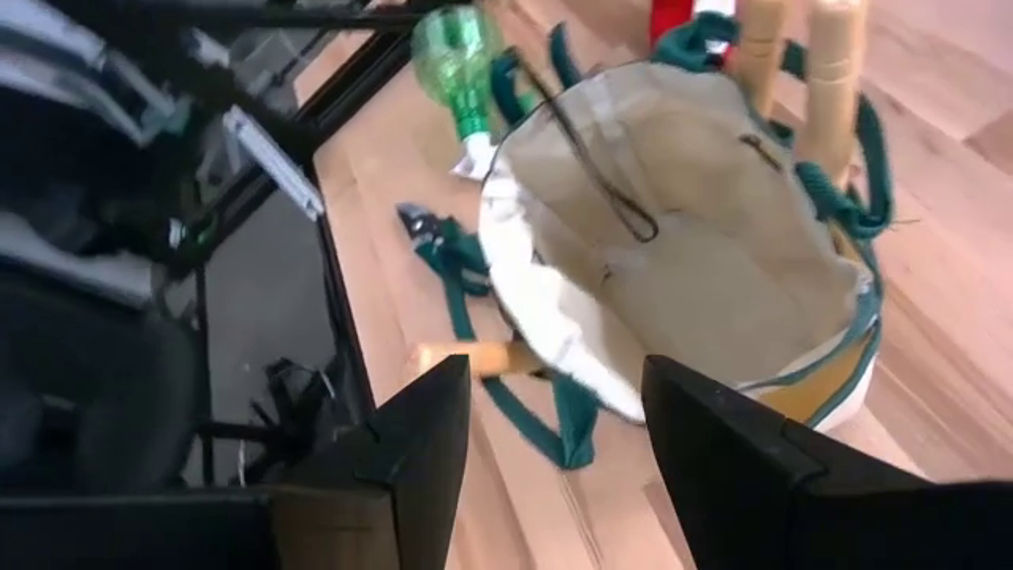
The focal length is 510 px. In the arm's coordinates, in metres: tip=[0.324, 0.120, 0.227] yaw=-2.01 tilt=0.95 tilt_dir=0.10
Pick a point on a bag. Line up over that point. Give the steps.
Bag: pixel (676, 247)
Going straight down, the gripper lands at: (781, 458)
Gap right in the image ~ -0.041 m
Gap up in the image ~ 0.143 m
Image right, in the arm's axes = (cos(yaw), sin(yaw)) = (cos(-2.01), sin(-2.01)) = (-0.425, -0.905)
Image up, in the arm's axes = (-sin(yaw), cos(yaw)) = (0.905, -0.425)
Move = gap right * image right + gap up * image up = -0.041 * (-0.425, -0.905) + 0.143 * (0.905, -0.425) = (0.147, -0.024) m
Goal = tip + move = (0.324, 0.120) + (0.147, -0.024) = (0.471, 0.096) m
Length of the move = sqrt(0.147**2 + (-0.024)**2) = 0.149 m
Lined up already (within 0.02 m)? 0.149 >= 0.02, so no
